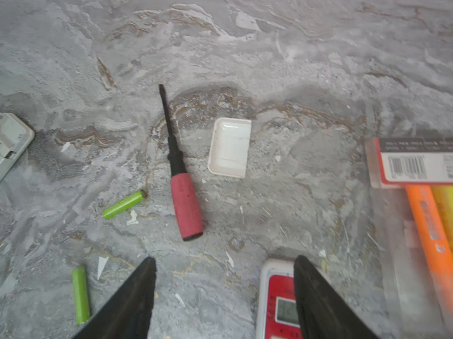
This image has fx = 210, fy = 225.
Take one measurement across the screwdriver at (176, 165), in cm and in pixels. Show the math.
Real span ≈ 15.9 cm
Edges: (159, 87), (193, 238)
Span in pixels = √((193 − 159)² + (238 − 87)²) = 155 px
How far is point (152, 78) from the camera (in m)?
0.250
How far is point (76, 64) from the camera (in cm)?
27.2
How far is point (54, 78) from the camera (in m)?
0.271
